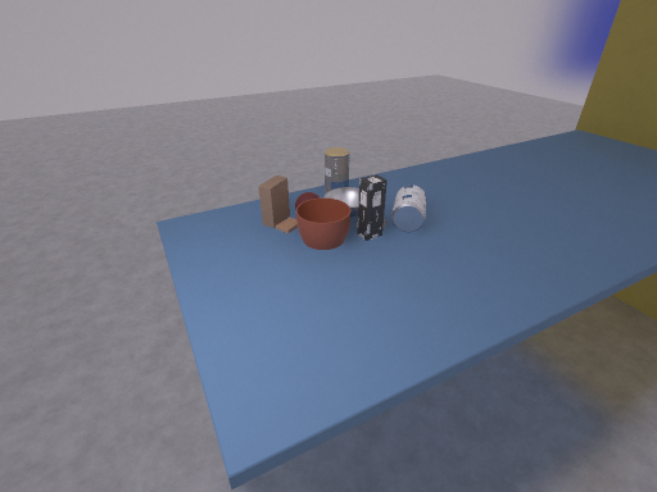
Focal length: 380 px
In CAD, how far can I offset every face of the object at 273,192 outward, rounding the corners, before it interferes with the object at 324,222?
6.6 cm
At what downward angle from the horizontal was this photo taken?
33°
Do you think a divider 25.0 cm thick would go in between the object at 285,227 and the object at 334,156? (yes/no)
no
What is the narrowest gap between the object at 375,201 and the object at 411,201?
3.1 cm
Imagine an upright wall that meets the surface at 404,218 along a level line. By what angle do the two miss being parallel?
0°
